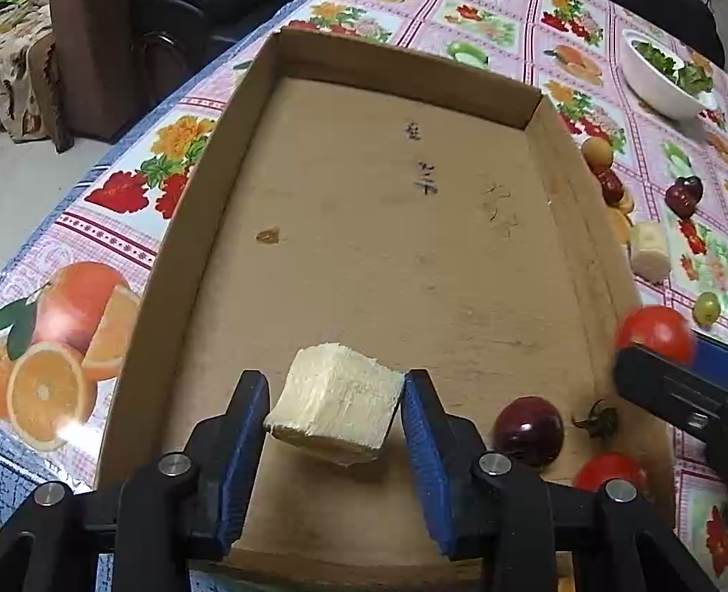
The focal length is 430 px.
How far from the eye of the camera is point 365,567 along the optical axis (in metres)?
0.130

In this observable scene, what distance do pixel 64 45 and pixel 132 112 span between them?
37.2 centimetres

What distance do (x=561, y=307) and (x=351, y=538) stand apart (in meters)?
0.154

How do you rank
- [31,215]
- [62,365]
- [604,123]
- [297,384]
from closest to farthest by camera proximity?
1. [297,384]
2. [62,365]
3. [604,123]
4. [31,215]

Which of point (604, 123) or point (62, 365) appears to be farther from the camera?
point (604, 123)

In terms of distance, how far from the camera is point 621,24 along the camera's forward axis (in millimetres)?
456

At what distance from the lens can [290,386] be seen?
0.362 feet

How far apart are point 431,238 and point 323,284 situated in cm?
6.4

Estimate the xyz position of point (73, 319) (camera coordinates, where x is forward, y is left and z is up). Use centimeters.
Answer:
(16.1, 12.8, -1.2)

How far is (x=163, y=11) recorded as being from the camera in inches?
38.76

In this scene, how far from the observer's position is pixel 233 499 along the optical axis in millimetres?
76

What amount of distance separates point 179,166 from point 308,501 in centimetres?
18.8

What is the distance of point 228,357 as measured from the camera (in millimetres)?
166

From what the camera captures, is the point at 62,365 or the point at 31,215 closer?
the point at 62,365

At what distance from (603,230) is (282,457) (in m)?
0.198

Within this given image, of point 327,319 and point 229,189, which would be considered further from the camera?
point 229,189

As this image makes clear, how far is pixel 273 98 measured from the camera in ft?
0.863

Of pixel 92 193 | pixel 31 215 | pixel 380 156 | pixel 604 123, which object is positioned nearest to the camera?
pixel 92 193

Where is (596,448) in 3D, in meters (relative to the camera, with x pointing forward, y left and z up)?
(0.172, -0.109, -0.072)

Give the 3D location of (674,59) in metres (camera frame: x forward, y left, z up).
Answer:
(0.388, -0.410, 0.293)

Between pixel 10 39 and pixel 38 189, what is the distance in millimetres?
617

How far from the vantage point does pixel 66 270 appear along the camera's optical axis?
172mm

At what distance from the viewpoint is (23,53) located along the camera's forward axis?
3.091 ft
